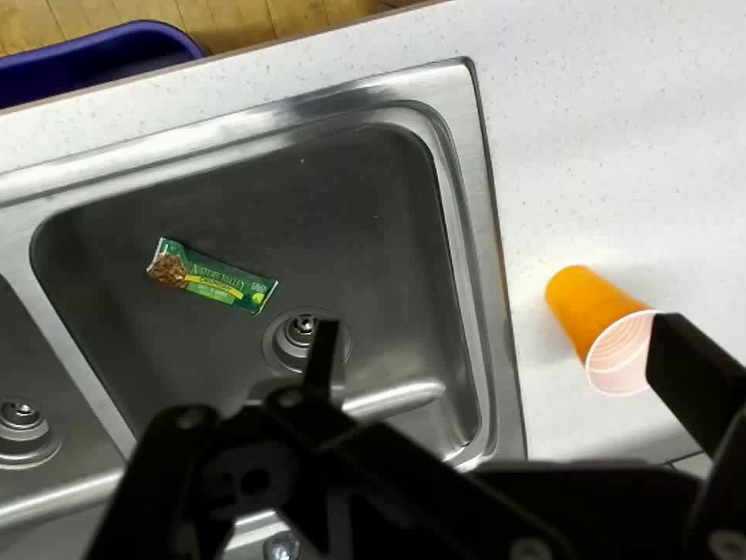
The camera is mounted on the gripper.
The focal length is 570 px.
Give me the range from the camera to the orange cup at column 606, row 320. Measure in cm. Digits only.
50
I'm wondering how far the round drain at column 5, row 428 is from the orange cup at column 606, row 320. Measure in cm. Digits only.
73
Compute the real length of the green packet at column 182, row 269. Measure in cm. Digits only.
13
